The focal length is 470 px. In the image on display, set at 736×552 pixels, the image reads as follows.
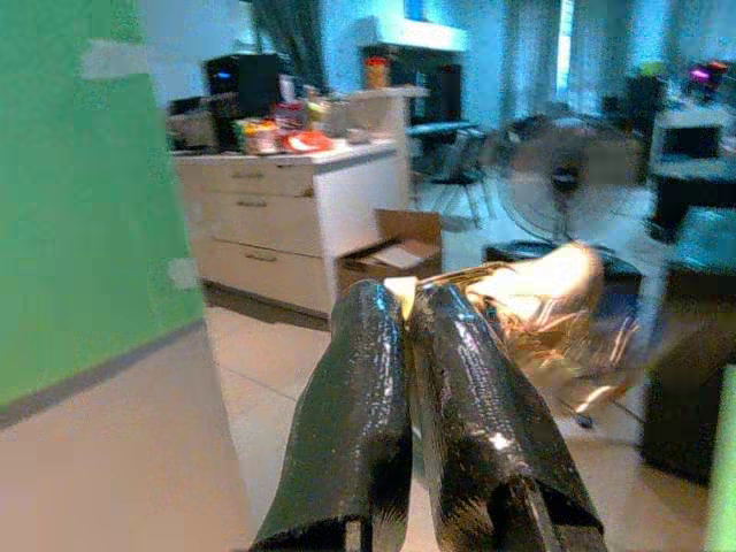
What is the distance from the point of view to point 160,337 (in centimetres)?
64.2

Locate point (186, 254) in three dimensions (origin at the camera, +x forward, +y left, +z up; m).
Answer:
(0.654, 0.258, 0.026)

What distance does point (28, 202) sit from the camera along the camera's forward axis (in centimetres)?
50.0

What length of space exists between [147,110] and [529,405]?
642 millimetres

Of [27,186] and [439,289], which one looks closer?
[439,289]

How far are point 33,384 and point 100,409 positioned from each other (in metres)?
0.09

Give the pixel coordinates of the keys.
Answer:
(541, 306)

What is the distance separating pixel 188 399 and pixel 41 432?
7.36 inches

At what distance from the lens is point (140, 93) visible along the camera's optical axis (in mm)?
574

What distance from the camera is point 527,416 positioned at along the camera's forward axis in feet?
0.20

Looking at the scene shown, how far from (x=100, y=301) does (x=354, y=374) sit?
60.8 cm

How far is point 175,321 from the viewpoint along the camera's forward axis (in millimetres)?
655

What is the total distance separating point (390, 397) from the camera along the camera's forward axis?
0.206 ft

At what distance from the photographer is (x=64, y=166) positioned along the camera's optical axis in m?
0.52

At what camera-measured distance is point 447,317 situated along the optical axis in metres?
0.08

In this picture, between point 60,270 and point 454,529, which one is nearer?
point 454,529

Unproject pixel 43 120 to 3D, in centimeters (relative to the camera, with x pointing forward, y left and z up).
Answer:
(49.9, 35.5, 16.6)

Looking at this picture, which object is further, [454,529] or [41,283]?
[41,283]
